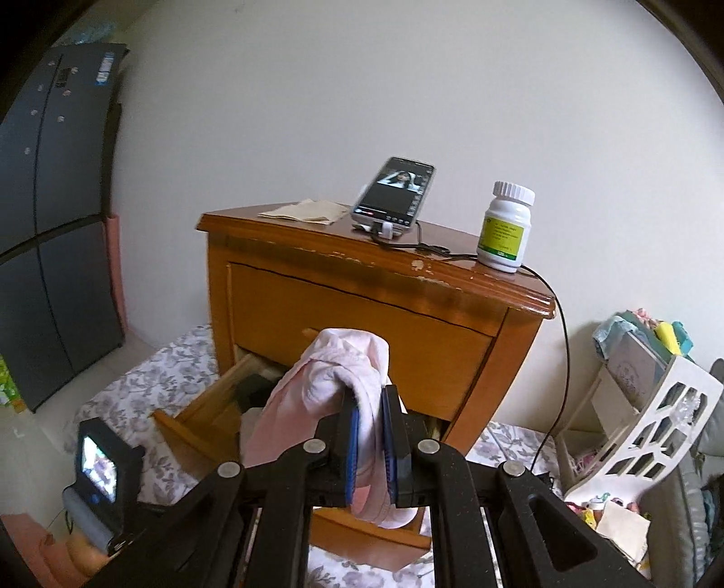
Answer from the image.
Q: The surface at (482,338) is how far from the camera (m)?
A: Approx. 0.313 meters
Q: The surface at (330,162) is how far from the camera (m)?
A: Approx. 0.641 meters
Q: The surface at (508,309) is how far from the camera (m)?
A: Approx. 0.286 meters
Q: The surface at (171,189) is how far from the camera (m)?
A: Approx. 0.833 meters
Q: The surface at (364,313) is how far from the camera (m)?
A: Approx. 0.349 meters
